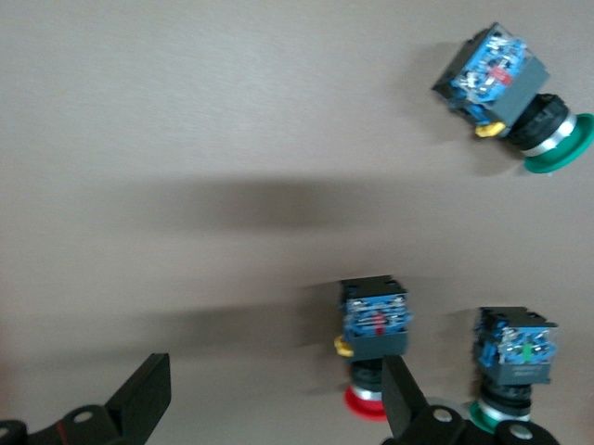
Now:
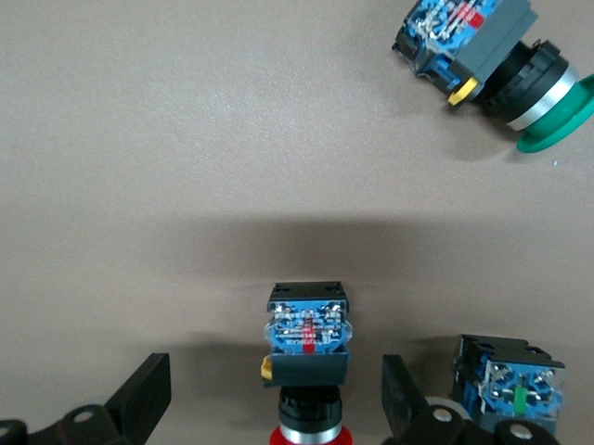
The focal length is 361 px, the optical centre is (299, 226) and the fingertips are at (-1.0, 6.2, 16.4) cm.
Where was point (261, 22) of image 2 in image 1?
[313, 65]
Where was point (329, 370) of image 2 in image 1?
[395, 345]
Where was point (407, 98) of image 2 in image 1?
[442, 128]
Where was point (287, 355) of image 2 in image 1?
[364, 338]
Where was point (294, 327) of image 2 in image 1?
[368, 316]
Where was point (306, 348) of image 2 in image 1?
[378, 331]
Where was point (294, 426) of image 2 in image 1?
[368, 388]
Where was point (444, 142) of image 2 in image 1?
[468, 162]
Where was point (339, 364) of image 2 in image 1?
[402, 340]
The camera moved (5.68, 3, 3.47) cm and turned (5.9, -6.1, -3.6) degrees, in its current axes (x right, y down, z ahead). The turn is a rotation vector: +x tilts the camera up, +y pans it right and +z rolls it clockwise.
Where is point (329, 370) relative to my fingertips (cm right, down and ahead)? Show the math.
Match in image 1: (395, 345)
Lens distortion: small
Corrected for the turn = (395, 345) rotated by (-5.9, 6.1, 3.6) degrees = (433, 401)
Shift in x = 433 - 329 = 104 px
Pixels from centre = 433 - 299 = 134 px
Depth = (focal length * move right - pixels from centre * move ahead) / shift = (361 * 5.68 - 134 * 3.47) / 104 = (2050.48 - 464.98) / 104 = 1585.5 / 104 = 15.2 cm
Right of the camera = (x - centre x) * depth / focal length = (329 - 299) * 15.2 / 361 = 1.3 cm
Down from the camera = (y - centre y) * depth / focal length = (370 - 226) * 15.2 / 361 = 6.1 cm
From the fingertips = (right, down, depth) - fingertips = (1.3, 6.1, 15.2) - (-1.0, 6.2, 16.4) = (2.3, -0.1, -1.2) cm
Would closing now pinch that exact spot? maybe
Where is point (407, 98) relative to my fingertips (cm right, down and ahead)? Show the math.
Match in image 1: (442, 128)
Lens distortion: small
Corrected for the turn = (442, 128) rotated by (-5.9, 6.1, 3.6) degrees = (490, 174)
Shift in x = 490 - 407 = 83 px
Pixels from centre = 490 - 299 = 191 px
Depth = (focal length * move right - pixels from centre * move ahead) / shift = (361 * 5.68 - 191 * 3.47) / 83 = (2050.48 - 662.77) / 83 = 1387.71 / 83 = 16.7 cm
Right of the camera = (x - centre x) * depth / focal length = (407 - 299) * 16.7 / 361 = 5.0 cm
Down from the camera = (y - centre y) * depth / focal length = (98 - 226) * 16.7 / 361 = -5.9 cm
From the fingertips = (right, down, depth) - fingertips = (5.0, -5.9, 16.7) - (-1.0, 6.2, 16.4) = (6.0, -12.1, 0.3) cm
Would closing now pinch that exact spot? no
